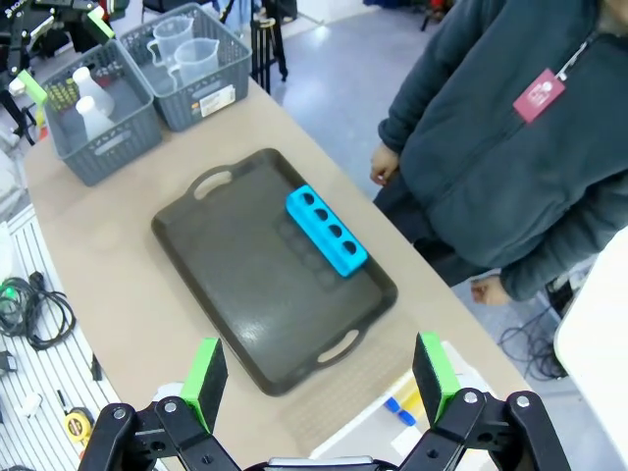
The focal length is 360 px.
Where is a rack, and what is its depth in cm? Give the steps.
Pixel: (325, 229)
Edge pixels: (292, 192), (358, 269)
Size in the image = √((358 − 292)² + (269 − 192)²) = 101 px
Physical size ≈ 17.4 cm
Distance = focal length × physical size ÷ size in the image = 360 × 17.4 ÷ 101 = 62.0 cm
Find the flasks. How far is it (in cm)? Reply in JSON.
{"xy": [88, 102], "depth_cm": 56.3}
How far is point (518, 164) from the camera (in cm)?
49.4
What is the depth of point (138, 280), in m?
0.59
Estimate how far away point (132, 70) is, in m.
0.62
